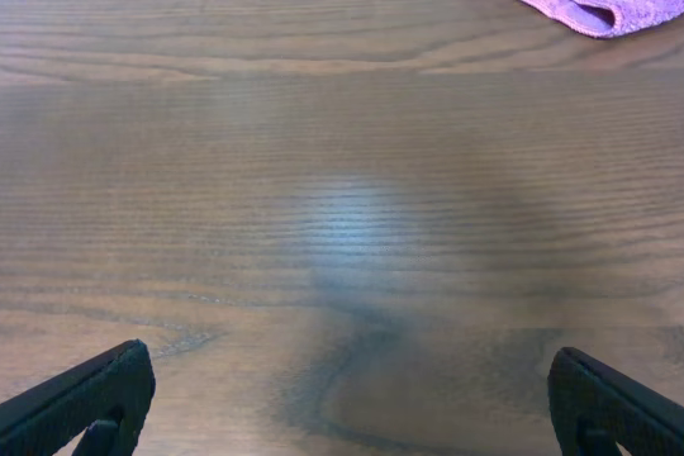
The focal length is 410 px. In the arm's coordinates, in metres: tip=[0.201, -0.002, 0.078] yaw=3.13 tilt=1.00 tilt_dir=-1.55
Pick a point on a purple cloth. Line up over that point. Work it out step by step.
Purple cloth: pixel (599, 18)
Where the gripper would land: (358, 426)
Offset right in the picture ≈ 0.181 m
Offset up in the picture ≈ 0.270 m
Picture right, in the arm's axes = (cos(yaw), sin(yaw)) = (cos(3.13), sin(3.13)) = (-1.000, 0.012)
Picture up, in the arm's axes = (-sin(yaw), cos(yaw)) = (-0.012, -1.000)
Move = offset right × picture right + offset up × picture up = 0.181 × (-1.000, 0.012) + 0.270 × (-0.012, -1.000) = (-0.184, -0.268) m
Target = tip + move = (0.201, -0.002) + (-0.184, -0.268) = (0.017, -0.270) m
Distance to move = √((-0.184)² + (-0.268)²) = 0.325 m
Lined up to begin with (within 0.02 m)? 0.325 ≥ 0.02, so no
